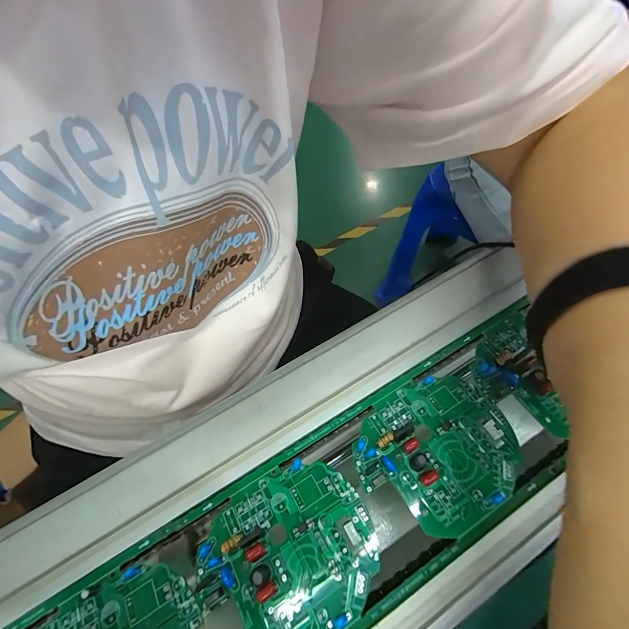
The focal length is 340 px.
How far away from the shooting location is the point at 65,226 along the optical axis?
0.177 metres

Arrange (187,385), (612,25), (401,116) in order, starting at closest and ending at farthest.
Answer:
(612,25)
(401,116)
(187,385)

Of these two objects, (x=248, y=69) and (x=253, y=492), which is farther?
(x=253, y=492)

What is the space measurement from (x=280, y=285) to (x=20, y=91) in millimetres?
168

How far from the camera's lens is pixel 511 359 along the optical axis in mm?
229

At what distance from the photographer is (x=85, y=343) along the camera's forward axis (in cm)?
21.3

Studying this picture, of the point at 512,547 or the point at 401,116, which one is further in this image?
the point at 401,116

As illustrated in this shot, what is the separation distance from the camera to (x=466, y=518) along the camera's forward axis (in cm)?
18.9

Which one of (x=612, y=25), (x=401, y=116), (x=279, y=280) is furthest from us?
(x=279, y=280)

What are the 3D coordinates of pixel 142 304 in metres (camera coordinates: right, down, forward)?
(-0.110, -0.006, 0.214)

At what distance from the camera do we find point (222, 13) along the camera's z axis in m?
0.148

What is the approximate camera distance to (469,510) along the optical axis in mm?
191

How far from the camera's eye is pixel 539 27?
0.147 metres

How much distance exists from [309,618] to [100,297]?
212 millimetres

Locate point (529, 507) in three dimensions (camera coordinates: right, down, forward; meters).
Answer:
(0.120, 0.108, 0.188)

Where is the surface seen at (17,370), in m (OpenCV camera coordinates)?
(-0.192, 0.037, 0.218)

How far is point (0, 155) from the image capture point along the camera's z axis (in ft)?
0.493

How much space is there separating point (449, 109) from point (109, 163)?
0.596ft

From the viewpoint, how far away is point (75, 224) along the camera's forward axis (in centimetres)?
17.9

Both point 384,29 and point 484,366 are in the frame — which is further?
point 484,366

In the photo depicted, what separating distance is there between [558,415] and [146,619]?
0.261m

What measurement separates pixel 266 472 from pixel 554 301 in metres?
0.182

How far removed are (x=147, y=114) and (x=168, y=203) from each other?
0.041 m
